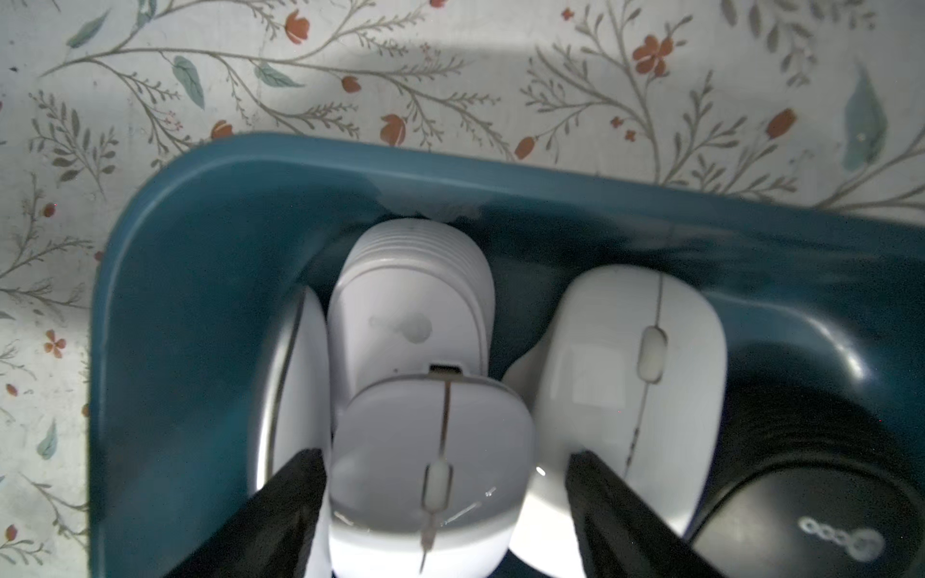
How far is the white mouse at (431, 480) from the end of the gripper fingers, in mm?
15 millimetres
